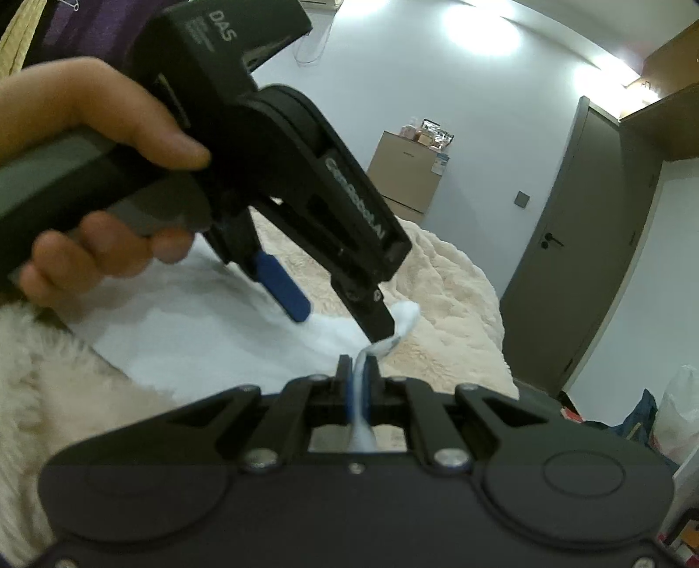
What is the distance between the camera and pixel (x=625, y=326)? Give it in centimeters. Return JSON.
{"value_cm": 162.4}
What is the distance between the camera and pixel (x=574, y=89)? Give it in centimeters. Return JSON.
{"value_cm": 169.6}
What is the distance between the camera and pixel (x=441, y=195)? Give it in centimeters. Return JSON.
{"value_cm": 213.8}
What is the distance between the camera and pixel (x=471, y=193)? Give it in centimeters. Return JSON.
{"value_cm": 208.3}
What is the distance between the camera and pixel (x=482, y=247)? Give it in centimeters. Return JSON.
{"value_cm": 211.9}
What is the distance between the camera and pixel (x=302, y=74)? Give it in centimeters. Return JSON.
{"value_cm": 224.3}
